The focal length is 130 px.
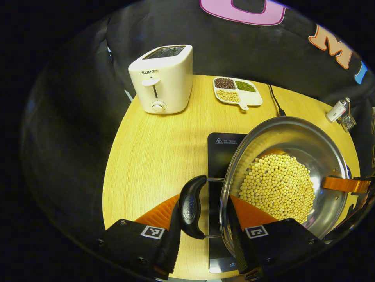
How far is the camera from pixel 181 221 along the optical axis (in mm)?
97

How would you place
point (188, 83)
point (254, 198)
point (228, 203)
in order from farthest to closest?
point (188, 83)
point (254, 198)
point (228, 203)

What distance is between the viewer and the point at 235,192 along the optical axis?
0.153 m

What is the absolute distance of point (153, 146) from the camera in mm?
266

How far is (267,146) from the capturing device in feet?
0.569

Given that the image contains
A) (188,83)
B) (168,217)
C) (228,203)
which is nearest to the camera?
(168,217)

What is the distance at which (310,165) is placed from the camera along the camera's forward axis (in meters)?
0.154

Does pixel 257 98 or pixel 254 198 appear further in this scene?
pixel 257 98

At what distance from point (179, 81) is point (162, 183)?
0.754 feet

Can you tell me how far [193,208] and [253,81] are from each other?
0.526 meters

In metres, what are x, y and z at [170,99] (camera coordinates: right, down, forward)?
(-0.041, -0.105, 0.267)

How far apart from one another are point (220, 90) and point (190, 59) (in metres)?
0.146

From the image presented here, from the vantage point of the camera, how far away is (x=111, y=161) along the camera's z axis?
0.252 metres

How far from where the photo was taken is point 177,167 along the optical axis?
24.0 cm

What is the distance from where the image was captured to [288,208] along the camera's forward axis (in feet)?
0.423

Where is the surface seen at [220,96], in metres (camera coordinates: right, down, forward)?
(0.092, -0.149, 0.334)

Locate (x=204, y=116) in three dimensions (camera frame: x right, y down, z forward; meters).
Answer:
(0.041, -0.068, 0.305)

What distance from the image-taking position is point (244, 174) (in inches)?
6.62

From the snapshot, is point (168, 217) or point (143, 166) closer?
point (168, 217)

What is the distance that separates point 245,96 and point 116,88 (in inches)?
20.69

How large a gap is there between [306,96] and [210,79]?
51.5cm

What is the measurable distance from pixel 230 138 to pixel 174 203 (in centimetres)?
18.2

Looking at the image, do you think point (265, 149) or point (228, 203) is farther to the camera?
point (265, 149)
